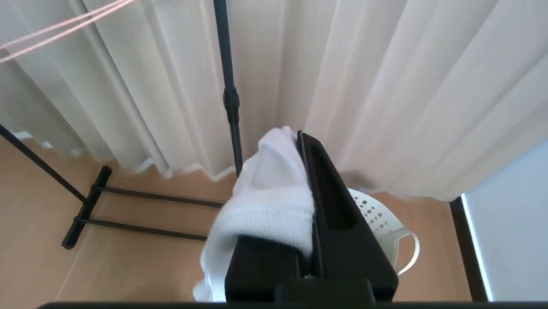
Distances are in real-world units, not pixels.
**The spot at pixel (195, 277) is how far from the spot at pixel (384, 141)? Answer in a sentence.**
It's about 94.1 centimetres.

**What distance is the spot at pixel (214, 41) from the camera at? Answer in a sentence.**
I'd say 82.8 centimetres.

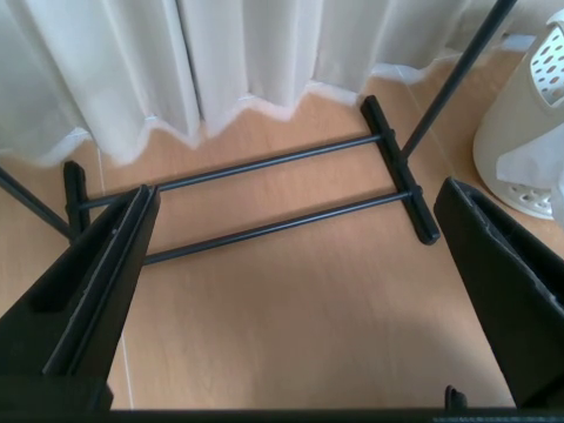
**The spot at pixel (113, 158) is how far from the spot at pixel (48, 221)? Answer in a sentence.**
It's about 28.2 centimetres.

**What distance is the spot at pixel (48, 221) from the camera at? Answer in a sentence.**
I'd say 69.0 centimetres.

